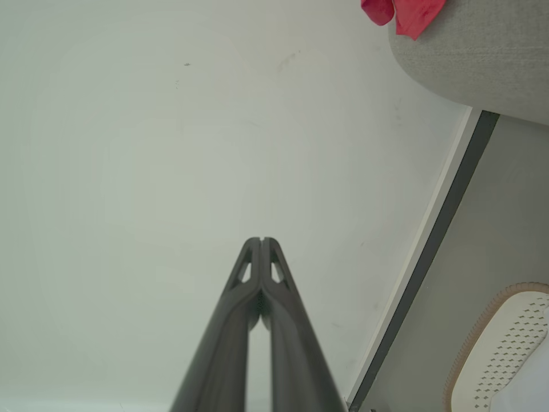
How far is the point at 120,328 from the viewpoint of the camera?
702 millimetres

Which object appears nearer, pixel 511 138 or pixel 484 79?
pixel 484 79

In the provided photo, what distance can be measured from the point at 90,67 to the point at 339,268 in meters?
0.652

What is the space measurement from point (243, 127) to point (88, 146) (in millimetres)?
291

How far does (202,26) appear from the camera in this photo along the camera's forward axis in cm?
45.5

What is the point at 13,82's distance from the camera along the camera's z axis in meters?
0.448

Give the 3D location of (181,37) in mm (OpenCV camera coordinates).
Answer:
(-152, -272, 458)

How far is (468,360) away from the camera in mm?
413

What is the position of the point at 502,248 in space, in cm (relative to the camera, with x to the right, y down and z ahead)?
(43.6, 8.0, 52.8)

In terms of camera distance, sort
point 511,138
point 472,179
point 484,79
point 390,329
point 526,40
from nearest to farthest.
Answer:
point 526,40 → point 484,79 → point 511,138 → point 472,179 → point 390,329

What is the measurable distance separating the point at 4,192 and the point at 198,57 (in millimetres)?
468

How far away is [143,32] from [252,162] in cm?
27.5

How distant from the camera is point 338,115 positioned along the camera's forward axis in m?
0.537

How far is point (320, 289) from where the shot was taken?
0.715 meters

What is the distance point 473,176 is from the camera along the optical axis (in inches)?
24.18

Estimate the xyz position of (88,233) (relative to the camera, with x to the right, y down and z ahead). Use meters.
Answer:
(-0.406, 0.059, 0.578)

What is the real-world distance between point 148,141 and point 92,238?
26.0cm

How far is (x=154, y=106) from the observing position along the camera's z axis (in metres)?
0.495

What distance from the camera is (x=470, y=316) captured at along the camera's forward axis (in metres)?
0.575

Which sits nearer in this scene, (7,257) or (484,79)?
(484,79)

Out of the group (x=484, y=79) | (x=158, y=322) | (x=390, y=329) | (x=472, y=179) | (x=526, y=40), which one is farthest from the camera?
(x=390, y=329)

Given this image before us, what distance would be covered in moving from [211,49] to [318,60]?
0.182 meters

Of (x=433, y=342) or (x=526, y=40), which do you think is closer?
(x=526, y=40)
